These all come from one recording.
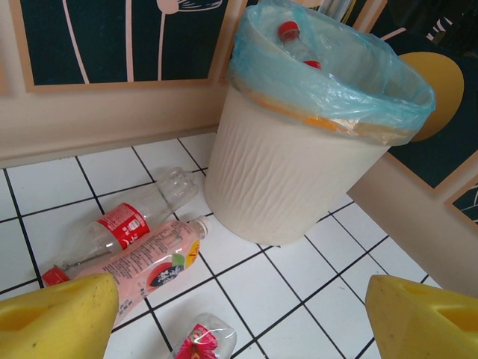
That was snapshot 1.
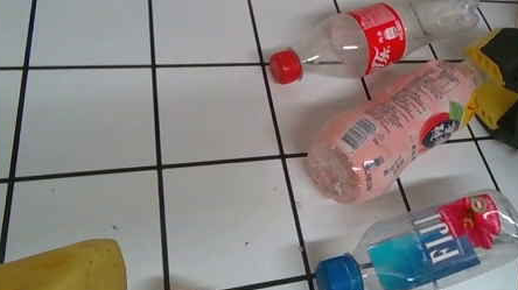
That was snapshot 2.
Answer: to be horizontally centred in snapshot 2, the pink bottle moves left.
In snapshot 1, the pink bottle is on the left.
